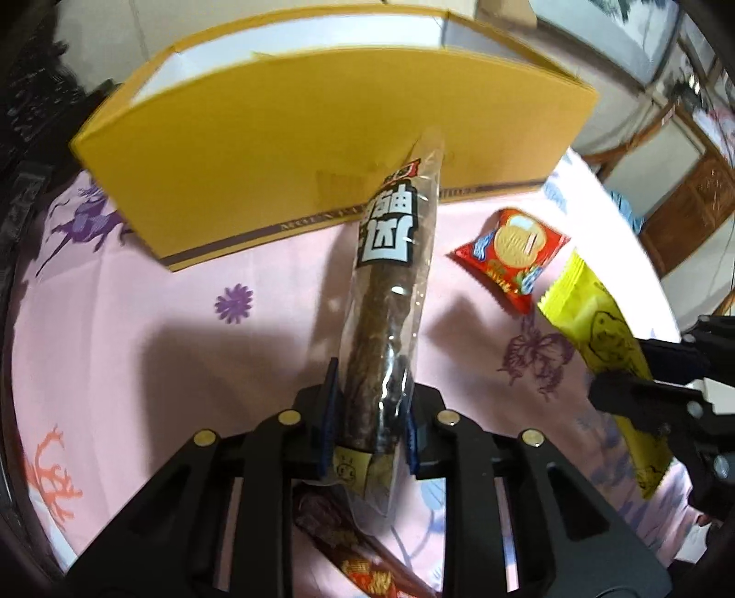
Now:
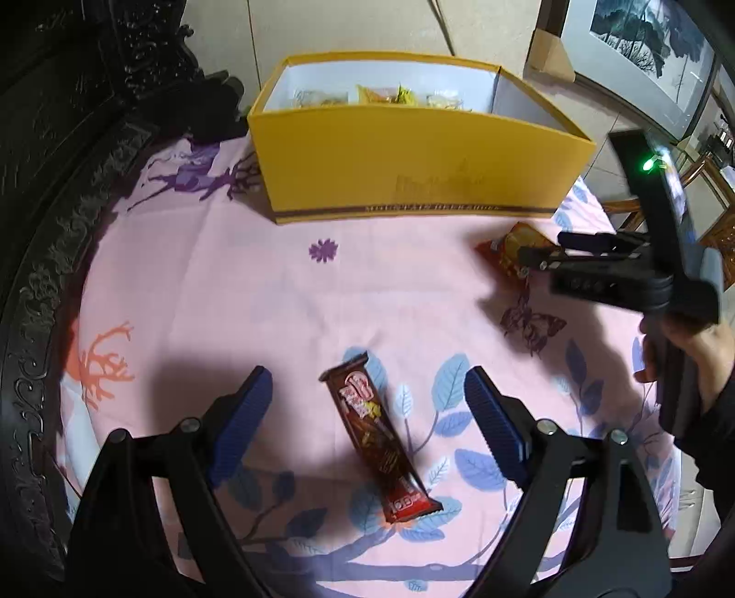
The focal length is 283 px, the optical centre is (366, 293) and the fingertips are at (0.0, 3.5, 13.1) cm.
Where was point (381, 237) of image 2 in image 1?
[310, 266]
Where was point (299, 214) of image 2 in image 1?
[194, 254]
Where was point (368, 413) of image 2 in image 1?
[341, 542]
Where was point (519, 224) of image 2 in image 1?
[508, 211]
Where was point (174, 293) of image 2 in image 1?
[83, 386]
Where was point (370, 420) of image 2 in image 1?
[345, 548]
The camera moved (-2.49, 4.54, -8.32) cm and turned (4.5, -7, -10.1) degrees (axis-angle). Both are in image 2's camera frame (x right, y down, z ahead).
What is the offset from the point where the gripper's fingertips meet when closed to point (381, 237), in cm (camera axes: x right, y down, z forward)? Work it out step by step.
Match in image 1: (310, 266)
Lens distortion: small
Without the rotation = (310, 266) rotated by (-4.5, 7, 10.1) degrees = (349, 282)
Shift in y = 282 − 237 = 45 px
Pixels from centre = 282 − 293 = -11 px
Depth = (focal length × move down − pixels from centre × move ahead) ÷ shift = (283 × 4.54 − (-11) × (-8.32)) ÷ 45 = (1284.82 − 91.52) ÷ 45 = 1193.3 ÷ 45 = 26.5 cm
Right of the camera = (x − centre x) × depth ÷ focal length = (381 − 366) × 26.5 ÷ 283 = 1.4 cm
Down from the camera = (y − centre y) × depth ÷ focal length = (237 − 293) × 26.5 ÷ 283 = -5.2 cm
Offset = (right, down, depth) − fingertips = (1.4, -5.2, 26.5) − (0.0, 3.5, 13.1) = (1.4, -8.7, 13.4) cm
Between the fingers? no
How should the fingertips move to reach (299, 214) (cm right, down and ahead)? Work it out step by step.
Match in image 1: (194, 254)
Lens distortion: too large to triangulate
Depth by eye ≈ 26.1 cm
Right of the camera ≈ -6.5 cm
Down from the camera ≈ -7.6 cm
Offset = (right, down, depth) − fingertips = (-6.5, -7.6, 26.1) − (0.0, 3.5, 13.1) = (-6.5, -11.1, 13.0) cm
Between the fingers? no
